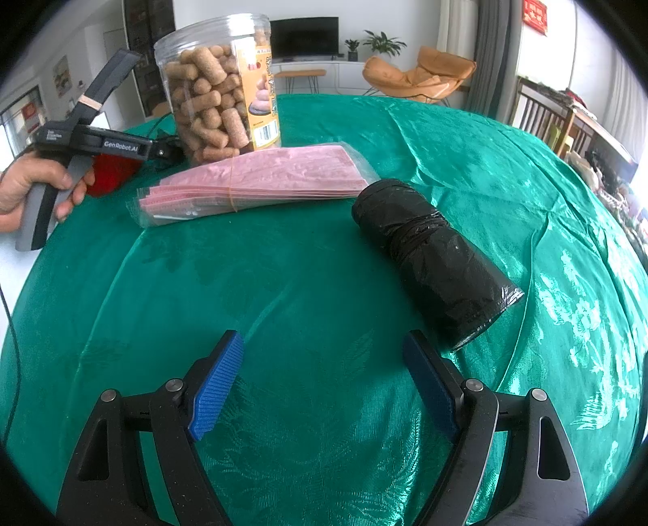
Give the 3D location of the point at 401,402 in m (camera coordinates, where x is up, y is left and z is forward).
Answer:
(-0.061, -0.037, 0.098)

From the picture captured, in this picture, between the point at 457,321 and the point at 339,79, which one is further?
the point at 339,79

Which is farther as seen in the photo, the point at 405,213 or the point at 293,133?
the point at 293,133

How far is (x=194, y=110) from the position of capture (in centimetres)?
16.4

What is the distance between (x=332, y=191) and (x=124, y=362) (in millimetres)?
183

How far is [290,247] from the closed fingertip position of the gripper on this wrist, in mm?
61

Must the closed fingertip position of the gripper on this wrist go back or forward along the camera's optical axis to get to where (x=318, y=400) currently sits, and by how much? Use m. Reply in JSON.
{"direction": "back", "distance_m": 0.028}

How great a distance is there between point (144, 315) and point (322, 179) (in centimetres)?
15.9

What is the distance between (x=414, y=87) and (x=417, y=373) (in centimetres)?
178.0

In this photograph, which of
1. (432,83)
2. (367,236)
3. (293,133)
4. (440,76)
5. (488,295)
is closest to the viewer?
(488,295)

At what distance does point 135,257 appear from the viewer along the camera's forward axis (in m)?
0.159

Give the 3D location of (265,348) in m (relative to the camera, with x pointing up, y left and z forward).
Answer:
(-0.040, 0.027, 0.117)

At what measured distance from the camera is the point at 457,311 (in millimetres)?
94

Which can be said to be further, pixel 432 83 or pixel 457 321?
pixel 432 83

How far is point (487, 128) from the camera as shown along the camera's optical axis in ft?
1.126

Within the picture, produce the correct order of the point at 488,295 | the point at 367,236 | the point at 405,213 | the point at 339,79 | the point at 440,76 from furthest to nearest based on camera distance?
the point at 339,79 > the point at 440,76 > the point at 367,236 > the point at 405,213 > the point at 488,295

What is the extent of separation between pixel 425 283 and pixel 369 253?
0.169 feet

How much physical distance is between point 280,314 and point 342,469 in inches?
3.28

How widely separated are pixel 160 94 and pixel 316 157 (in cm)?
355.3

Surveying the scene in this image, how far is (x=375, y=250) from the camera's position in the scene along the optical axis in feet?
0.507

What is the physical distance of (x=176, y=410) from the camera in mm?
58

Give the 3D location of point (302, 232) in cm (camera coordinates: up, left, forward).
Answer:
(2.4, 1.2, 16.5)

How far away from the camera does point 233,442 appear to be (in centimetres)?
8.8

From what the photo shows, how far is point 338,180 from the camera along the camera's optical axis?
0.183 metres

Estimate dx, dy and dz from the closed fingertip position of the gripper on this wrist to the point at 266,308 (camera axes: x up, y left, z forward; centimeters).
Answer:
(1.5, 3.0, 0.2)

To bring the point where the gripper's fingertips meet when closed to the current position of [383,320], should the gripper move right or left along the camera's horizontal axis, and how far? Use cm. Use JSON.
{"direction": "right", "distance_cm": 3.2}

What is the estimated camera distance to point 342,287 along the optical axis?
138 millimetres
